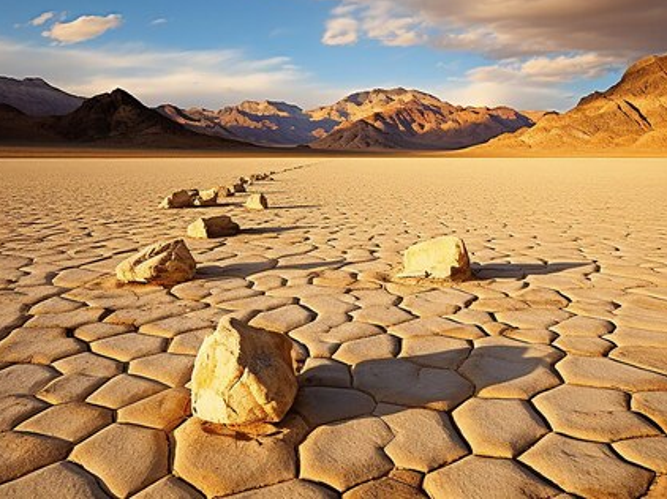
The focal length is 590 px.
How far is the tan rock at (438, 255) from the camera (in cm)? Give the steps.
Edge pixels: (401, 261), (470, 261)
Physical size ≈ 36.3 cm
Size in the image = 470 - 401 = 69 px
Distance from the camera = focal length × physical size / size in the image = 590 × 36.3 / 69 = 310.4 cm
